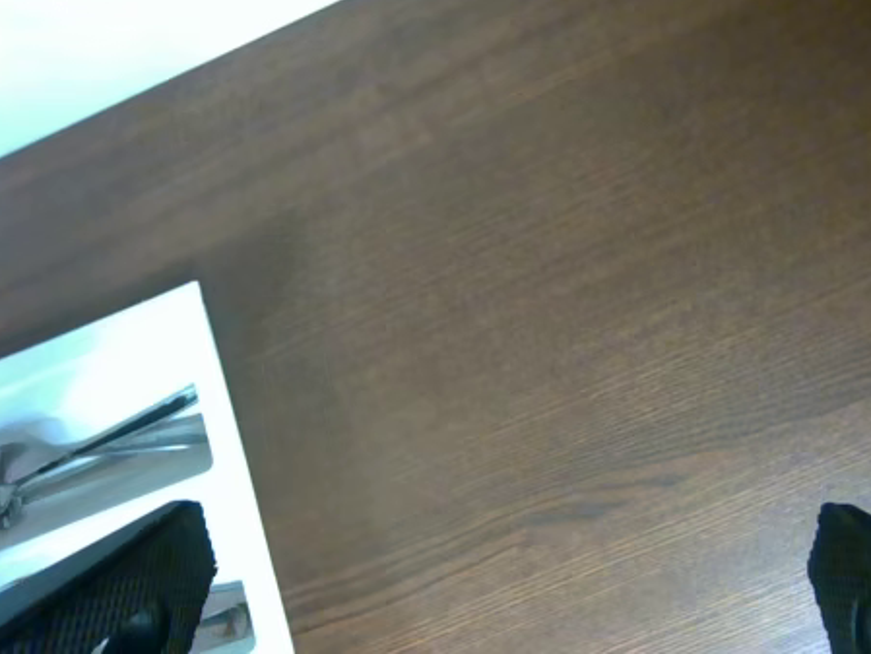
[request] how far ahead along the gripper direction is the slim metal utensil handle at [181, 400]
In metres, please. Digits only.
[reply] 0.277
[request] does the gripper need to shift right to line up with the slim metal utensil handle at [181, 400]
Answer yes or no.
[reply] No.
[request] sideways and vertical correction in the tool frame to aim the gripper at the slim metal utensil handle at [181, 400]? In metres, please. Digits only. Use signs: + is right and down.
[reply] (-0.216, 0.160)
